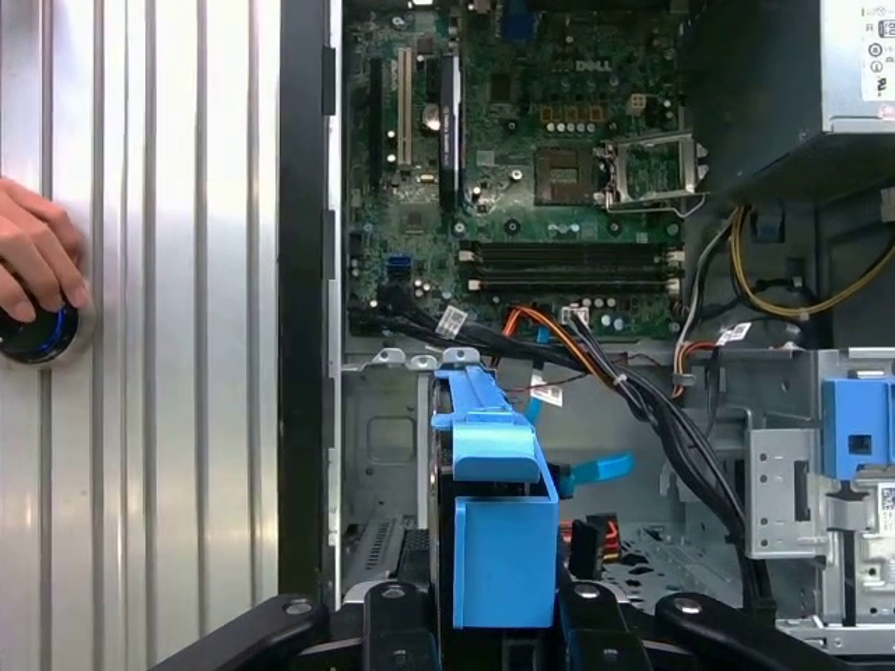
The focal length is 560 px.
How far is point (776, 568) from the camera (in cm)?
28.1
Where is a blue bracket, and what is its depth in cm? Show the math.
Position in the image: (505, 534)
Edge pixels: (454, 502), (556, 491)
Size in pixels = √((556 - 454)² + (502 - 491)²) = 103 px
Physical size ≈ 2.1 cm
Depth = focal length × physical size / size in pixels = 560 × 2.1 / 103 = 11.4 cm
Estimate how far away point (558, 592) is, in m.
0.11
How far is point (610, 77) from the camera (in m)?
0.41
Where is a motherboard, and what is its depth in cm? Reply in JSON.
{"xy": [520, 164], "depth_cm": 40.7}
